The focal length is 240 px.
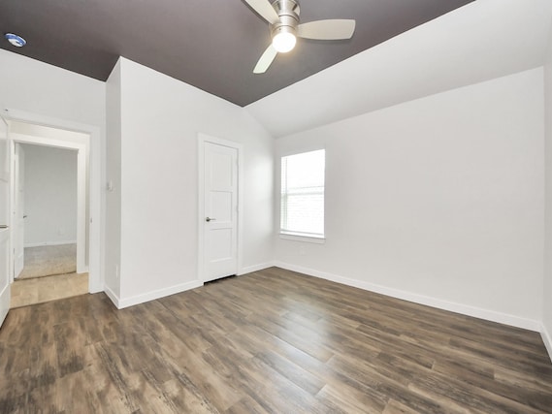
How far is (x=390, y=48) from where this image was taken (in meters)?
2.43

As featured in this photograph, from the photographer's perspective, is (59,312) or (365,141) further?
(365,141)

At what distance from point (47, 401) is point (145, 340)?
26.7 inches

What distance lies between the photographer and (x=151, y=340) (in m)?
1.94

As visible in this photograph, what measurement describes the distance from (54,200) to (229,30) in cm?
726

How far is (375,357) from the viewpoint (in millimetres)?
1834

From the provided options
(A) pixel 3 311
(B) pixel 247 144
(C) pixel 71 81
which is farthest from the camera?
(B) pixel 247 144

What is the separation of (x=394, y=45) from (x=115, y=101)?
9.97ft

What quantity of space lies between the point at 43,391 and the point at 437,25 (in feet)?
12.9

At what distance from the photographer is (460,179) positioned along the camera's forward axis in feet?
8.65

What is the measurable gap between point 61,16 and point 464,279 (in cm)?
455

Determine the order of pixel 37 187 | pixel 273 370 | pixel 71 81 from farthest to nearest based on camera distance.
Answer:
1. pixel 37 187
2. pixel 71 81
3. pixel 273 370

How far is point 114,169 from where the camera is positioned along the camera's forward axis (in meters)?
2.67

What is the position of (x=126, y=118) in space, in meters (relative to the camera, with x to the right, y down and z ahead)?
(-1.67, -0.98, 2.56)

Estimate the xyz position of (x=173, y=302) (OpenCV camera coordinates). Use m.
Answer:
(-1.21, 1.11, 2.72)

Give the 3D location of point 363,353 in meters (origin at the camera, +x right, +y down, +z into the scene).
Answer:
(0.67, 1.13, 1.88)

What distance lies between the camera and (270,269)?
4.23m

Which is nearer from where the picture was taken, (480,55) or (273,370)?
(273,370)

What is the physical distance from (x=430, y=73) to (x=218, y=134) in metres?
2.66

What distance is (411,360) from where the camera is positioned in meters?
1.81

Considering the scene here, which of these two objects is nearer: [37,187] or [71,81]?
[71,81]

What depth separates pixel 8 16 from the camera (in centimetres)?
192

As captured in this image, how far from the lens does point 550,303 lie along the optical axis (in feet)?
6.58
